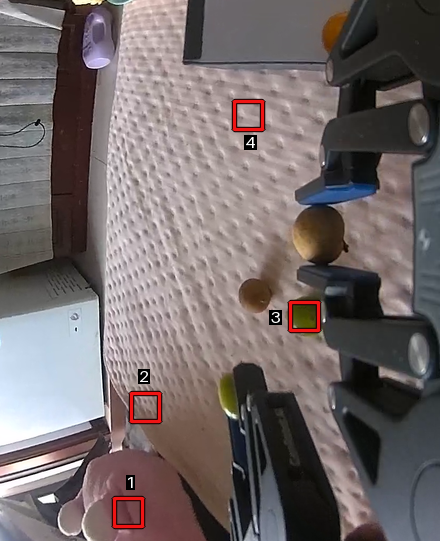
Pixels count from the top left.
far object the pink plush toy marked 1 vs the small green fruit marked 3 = pink plush toy
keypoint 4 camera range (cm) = 28.1
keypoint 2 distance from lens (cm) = 52.9
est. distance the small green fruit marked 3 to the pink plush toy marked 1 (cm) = 35.9
